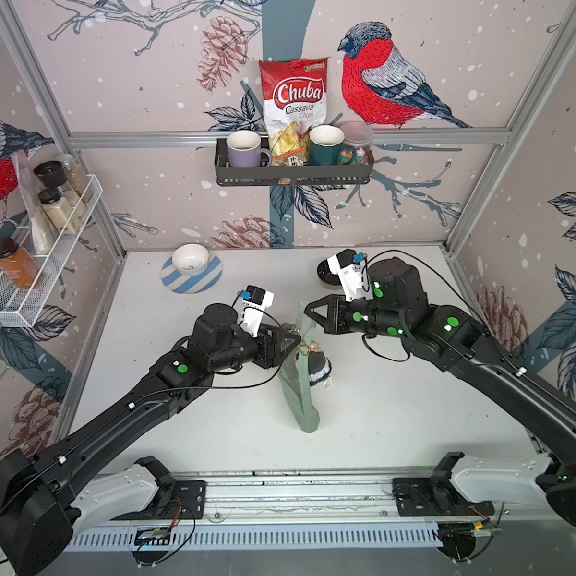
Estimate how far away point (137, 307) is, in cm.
107.3
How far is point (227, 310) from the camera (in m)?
0.590
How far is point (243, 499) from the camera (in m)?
0.760
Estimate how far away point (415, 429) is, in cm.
84.3
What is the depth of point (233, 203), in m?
1.167
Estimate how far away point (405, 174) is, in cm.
109.6
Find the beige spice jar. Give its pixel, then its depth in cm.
(59, 211), 77.4 cm
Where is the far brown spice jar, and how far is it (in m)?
(80, 183), 0.874 m
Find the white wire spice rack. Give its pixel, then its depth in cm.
(60, 219), 78.6 cm
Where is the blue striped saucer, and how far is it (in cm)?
(177, 282), 113.3 cm
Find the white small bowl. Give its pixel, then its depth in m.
(191, 259), 1.162 m
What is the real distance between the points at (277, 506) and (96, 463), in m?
0.454
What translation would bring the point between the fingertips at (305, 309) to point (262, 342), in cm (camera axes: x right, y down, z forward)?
-8.2, 5.5, -4.6
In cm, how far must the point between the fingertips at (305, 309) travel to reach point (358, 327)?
12.8
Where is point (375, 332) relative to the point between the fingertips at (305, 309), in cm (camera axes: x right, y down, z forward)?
10.2, 2.7, -11.2
